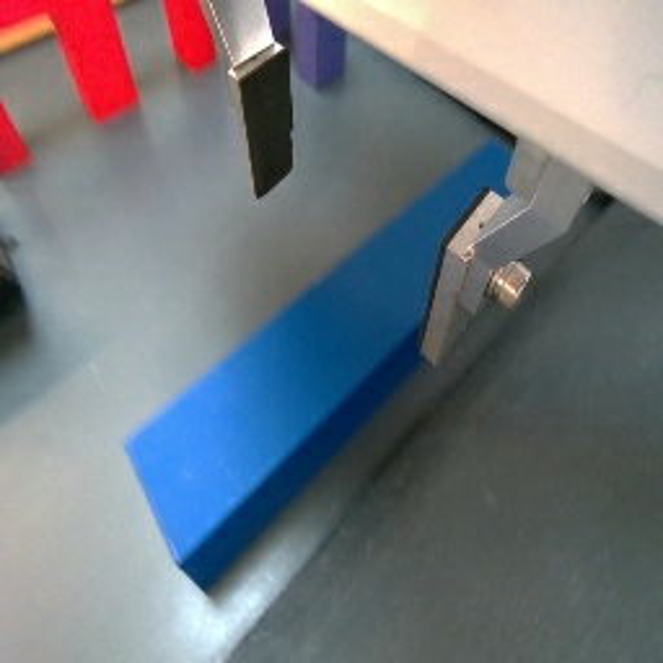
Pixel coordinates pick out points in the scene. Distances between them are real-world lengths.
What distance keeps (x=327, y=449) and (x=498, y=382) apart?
7.1 cm

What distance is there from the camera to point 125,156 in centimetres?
25.2

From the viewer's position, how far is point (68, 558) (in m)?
0.152

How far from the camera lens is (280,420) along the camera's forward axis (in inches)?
5.44

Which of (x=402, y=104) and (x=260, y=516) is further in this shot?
(x=402, y=104)

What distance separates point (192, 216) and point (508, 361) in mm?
175

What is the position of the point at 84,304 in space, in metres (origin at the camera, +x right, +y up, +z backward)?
(-0.121, 0.010, -0.202)

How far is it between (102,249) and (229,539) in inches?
5.84

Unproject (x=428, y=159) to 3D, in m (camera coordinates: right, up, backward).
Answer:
(0.067, 0.082, -0.257)

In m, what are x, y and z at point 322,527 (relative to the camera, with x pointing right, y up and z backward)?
(-0.001, -0.058, -0.159)

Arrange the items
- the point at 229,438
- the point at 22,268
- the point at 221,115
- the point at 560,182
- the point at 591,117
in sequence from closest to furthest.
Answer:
the point at 591,117 → the point at 560,182 → the point at 229,438 → the point at 22,268 → the point at 221,115

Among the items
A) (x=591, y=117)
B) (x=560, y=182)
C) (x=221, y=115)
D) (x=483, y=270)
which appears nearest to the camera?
(x=591, y=117)

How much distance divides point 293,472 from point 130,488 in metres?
0.071

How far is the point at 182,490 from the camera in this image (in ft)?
0.417

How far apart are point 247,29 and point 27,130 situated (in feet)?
0.698

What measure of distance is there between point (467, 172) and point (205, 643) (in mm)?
186

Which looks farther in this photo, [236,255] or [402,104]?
[402,104]

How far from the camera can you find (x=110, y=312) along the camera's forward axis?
0.201 m

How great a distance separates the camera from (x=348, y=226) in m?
0.230

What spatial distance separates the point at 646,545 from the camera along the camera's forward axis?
0.093 meters

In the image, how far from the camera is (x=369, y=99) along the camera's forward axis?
0.930 feet

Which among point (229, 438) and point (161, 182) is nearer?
point (229, 438)

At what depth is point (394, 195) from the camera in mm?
242
